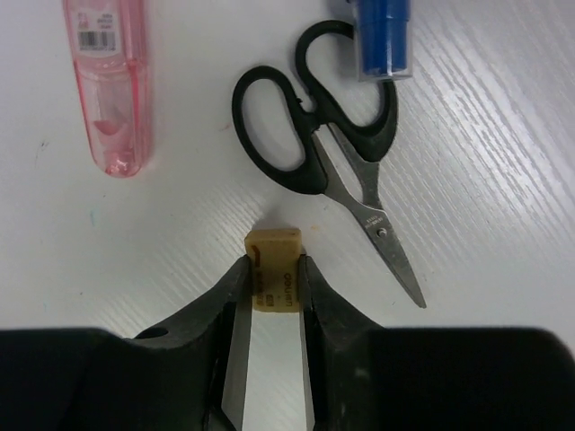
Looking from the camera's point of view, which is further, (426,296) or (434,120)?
(426,296)

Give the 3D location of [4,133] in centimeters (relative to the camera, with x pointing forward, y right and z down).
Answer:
(15.1, -12.2, -3.7)

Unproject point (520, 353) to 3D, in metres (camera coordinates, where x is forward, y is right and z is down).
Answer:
(0.032, 0.021, 0.012)

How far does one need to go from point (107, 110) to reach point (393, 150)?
11.0 cm

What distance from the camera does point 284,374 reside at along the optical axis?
6.93 inches

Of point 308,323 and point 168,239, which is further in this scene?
point 168,239

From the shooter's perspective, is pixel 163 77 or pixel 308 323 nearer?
pixel 308 323

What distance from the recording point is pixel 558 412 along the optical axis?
2.9cm

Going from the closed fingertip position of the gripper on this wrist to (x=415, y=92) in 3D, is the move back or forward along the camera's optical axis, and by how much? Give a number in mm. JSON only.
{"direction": "back", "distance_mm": 21}

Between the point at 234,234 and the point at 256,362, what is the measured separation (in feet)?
0.22

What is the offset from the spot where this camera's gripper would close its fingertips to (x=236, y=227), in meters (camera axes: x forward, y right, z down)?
(0.004, -0.017, -0.015)

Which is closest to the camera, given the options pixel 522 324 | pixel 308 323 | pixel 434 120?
pixel 308 323

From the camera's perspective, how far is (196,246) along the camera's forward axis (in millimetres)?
159

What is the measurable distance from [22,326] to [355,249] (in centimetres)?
17.8

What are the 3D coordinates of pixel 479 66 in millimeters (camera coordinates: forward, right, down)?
(123, 66, -53)

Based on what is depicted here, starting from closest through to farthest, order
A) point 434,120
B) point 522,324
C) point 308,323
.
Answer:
point 308,323, point 434,120, point 522,324

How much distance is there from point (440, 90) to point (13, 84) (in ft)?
0.55

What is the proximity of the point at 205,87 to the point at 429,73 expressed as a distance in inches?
3.25

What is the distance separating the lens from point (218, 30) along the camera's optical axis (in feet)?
0.42

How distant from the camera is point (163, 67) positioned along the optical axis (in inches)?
5.31

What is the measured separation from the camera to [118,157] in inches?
5.55

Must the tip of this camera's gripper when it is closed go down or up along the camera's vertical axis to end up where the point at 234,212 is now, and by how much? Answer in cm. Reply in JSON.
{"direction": "up", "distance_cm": 2.2}

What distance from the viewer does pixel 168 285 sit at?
167 mm

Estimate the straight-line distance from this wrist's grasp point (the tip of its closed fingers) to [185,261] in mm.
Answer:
44

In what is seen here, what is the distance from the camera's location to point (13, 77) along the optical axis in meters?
0.14

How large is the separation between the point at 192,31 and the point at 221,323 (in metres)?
0.11

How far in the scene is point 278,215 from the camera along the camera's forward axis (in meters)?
0.15
